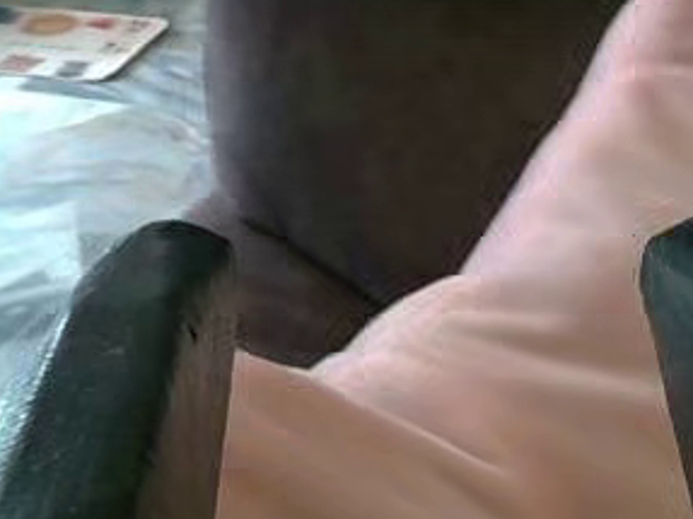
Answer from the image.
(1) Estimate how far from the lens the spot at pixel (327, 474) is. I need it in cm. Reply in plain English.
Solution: 16.7 centimetres, roughly.
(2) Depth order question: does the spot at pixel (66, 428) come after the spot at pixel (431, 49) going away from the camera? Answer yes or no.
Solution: no
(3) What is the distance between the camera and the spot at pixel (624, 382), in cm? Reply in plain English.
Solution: The depth is 21.9 centimetres.
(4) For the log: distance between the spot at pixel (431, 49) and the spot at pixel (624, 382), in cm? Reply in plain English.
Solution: The distance is about 34.4 centimetres.
